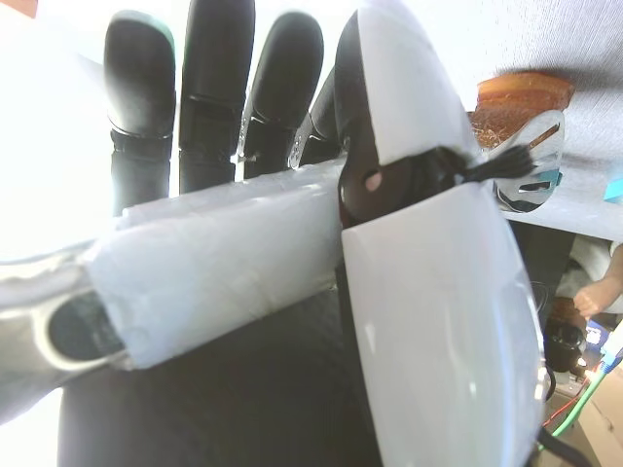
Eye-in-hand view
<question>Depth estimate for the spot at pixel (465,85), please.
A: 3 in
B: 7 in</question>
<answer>B</answer>
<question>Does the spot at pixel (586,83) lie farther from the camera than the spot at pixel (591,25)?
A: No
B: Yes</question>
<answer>B</answer>
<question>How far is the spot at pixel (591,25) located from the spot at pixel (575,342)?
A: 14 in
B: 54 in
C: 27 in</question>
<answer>B</answer>
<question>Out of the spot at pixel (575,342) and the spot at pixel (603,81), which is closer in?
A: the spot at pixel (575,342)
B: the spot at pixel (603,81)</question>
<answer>B</answer>
